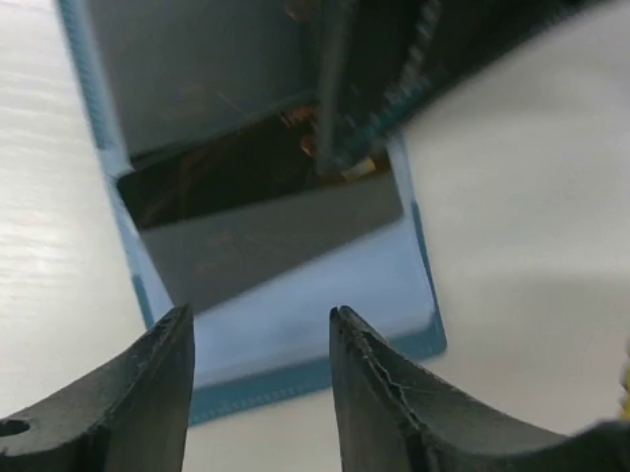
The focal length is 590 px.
From the viewpoint of this photo, the spot at pixel (504, 125) is 23 cm away.
How much farther the spot at pixel (296, 137) is than the spot at pixel (49, 421) from the camera: 12 cm.
The camera's distance to the spot at pixel (488, 246) comes out to 23 cm.
From where the picture was taken, the spot at pixel (426, 158) is about 22 cm away.
The distance between the lens and the spot at pixel (503, 126) is 23 cm.
From the lens, the spot at pixel (609, 187) is about 24 cm away.
The segment joining the spot at pixel (488, 246) and the spot at pixel (296, 137) has a length of 9 cm.
The distance of the spot at pixel (504, 125) from the spot at pixel (49, 421) is about 20 cm.
